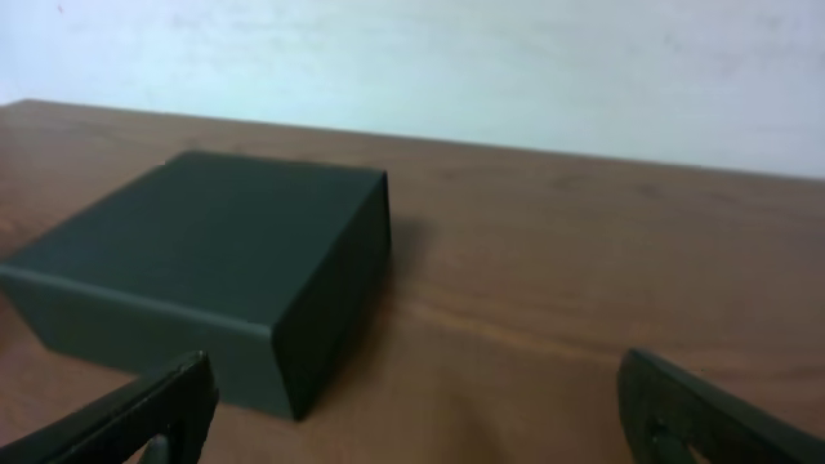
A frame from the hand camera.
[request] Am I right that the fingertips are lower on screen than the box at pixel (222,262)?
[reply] Yes.
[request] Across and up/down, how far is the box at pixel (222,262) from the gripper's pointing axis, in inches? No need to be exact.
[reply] Left: 4 inches, then down: 2 inches.
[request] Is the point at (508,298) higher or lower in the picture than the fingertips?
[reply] Higher.
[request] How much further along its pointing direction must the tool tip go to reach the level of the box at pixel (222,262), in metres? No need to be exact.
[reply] 0.15 metres.
